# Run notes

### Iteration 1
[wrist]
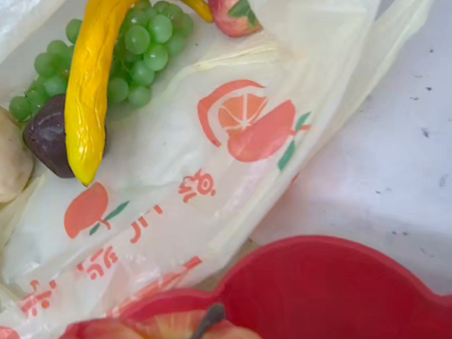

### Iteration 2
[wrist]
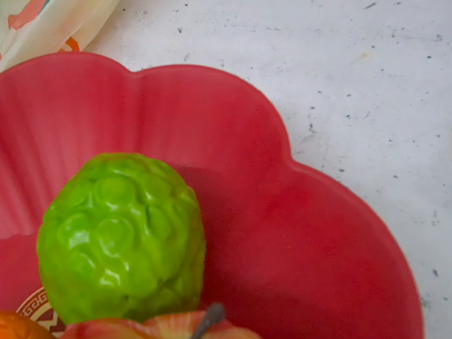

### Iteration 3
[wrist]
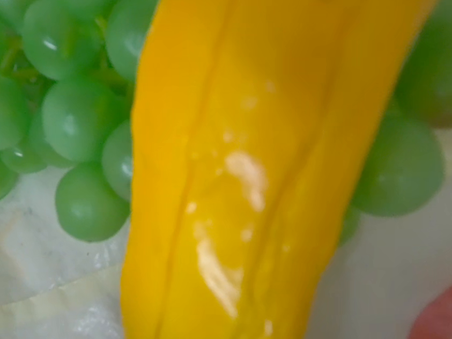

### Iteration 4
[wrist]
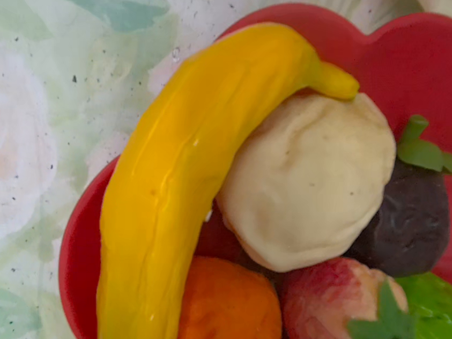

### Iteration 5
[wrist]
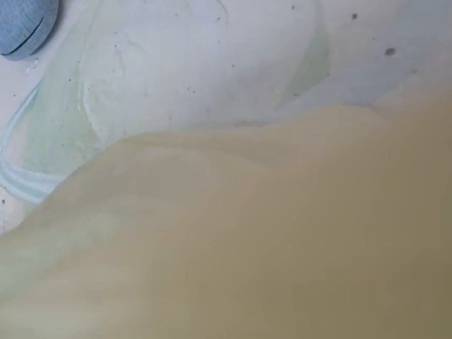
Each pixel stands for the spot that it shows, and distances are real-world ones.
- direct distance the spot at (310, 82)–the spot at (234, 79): 3.3 cm.
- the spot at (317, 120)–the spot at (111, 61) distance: 12.8 cm.
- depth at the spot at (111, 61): 20.7 cm.
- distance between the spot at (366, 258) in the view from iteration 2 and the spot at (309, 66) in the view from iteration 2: 15.2 cm.
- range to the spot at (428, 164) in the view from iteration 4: 18.2 cm.
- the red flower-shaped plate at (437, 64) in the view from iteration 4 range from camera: 18.8 cm.
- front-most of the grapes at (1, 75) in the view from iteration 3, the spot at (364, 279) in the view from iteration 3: The grapes at (1, 75) in the view from iteration 3.
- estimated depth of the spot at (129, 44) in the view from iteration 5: 20.2 cm.
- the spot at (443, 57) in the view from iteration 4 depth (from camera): 18.6 cm.
